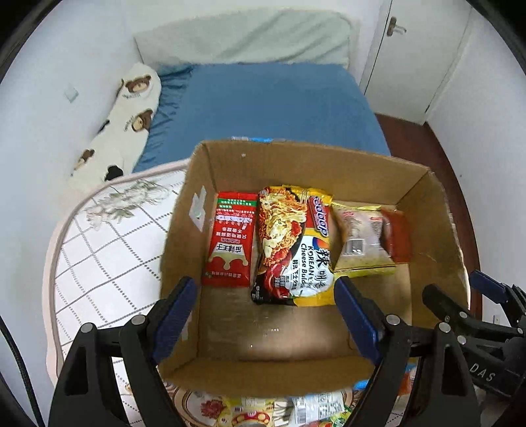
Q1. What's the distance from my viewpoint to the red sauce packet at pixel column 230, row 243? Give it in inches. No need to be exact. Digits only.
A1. 10

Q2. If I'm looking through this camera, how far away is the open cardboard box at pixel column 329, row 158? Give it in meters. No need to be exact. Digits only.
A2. 0.23

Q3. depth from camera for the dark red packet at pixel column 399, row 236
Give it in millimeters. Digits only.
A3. 265

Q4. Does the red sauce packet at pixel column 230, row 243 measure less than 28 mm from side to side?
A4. No.

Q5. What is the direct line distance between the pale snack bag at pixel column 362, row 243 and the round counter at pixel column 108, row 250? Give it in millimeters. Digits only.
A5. 361

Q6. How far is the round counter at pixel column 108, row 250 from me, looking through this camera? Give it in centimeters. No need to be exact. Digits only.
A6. 24

